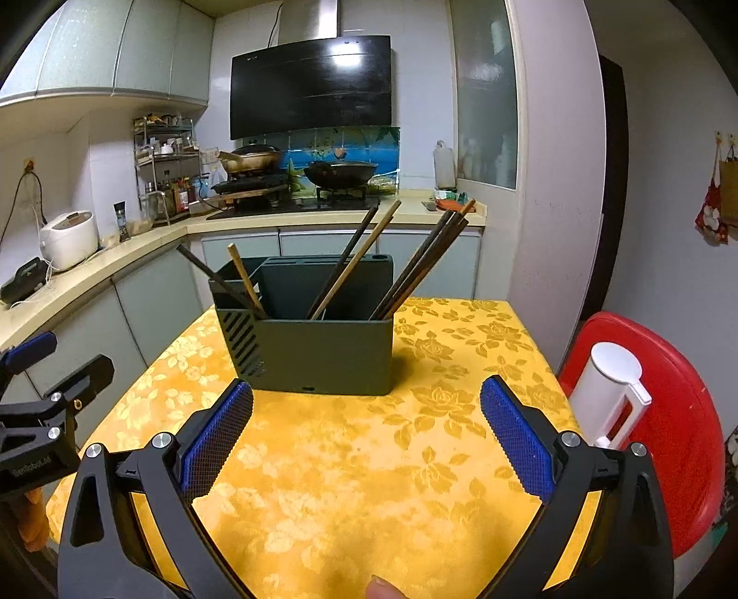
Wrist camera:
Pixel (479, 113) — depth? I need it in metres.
0.884 metres.
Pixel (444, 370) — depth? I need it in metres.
0.390 metres.
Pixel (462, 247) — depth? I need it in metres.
0.981 metres.
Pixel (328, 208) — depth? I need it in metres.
1.030 metres.
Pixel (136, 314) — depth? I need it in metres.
0.741 metres.
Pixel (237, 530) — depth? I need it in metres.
0.178 metres.
